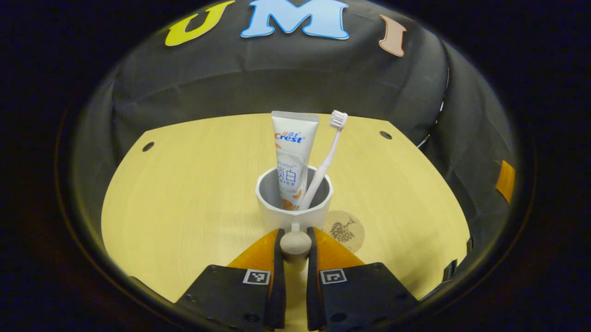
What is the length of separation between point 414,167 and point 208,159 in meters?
0.66

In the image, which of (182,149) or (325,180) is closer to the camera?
(325,180)

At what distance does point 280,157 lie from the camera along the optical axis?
0.13 metres

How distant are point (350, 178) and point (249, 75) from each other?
528 millimetres

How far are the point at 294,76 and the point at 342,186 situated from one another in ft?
1.55

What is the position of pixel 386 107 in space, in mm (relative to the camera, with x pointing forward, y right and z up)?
(552, 439, 347)

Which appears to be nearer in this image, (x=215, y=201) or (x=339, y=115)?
(x=339, y=115)

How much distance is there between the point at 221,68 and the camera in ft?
1.23

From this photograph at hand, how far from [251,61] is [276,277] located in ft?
2.06

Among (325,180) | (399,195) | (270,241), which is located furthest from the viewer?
(399,195)

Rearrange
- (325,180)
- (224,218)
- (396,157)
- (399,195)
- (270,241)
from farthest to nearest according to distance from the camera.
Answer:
(396,157), (399,195), (224,218), (325,180), (270,241)

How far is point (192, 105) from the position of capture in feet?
1.54

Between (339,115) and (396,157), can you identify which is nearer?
(339,115)

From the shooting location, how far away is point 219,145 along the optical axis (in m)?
0.39

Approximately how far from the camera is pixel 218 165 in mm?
332

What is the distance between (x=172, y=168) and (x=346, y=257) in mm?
444

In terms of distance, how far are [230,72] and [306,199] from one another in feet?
1.89

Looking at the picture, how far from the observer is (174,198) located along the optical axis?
24.5 cm

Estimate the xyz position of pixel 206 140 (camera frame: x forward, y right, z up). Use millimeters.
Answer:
(402, -284, 107)

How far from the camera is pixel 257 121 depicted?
50.6 centimetres

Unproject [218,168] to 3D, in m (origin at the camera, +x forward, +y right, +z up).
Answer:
(0.324, -0.187, 0.005)

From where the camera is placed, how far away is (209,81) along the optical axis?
16.05 inches

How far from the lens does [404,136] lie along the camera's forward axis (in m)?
0.56
